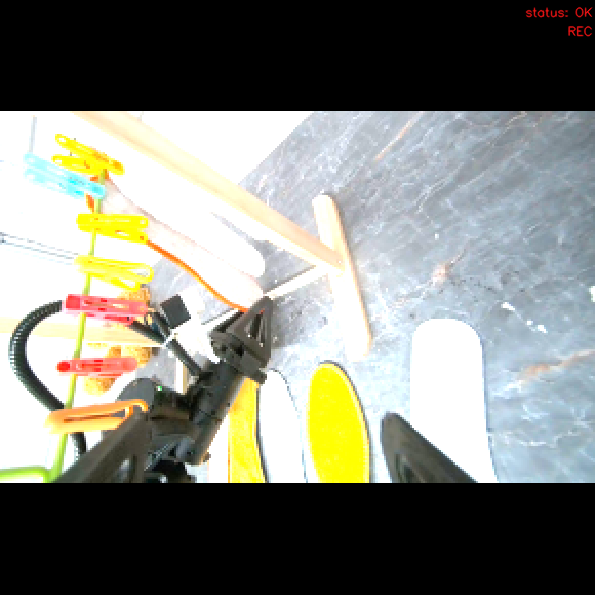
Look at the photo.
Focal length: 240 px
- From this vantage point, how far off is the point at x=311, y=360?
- I'd estimate 33.6cm.
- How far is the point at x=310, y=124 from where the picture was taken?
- That's 41.6cm.
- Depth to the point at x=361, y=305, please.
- Its depth is about 29.8cm.
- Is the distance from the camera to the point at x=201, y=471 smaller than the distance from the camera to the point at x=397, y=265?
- Nope.
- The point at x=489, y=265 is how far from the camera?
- Close to 24.2cm.
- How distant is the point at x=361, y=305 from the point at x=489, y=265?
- approx 12.1cm
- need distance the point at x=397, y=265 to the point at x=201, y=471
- ~46.4cm
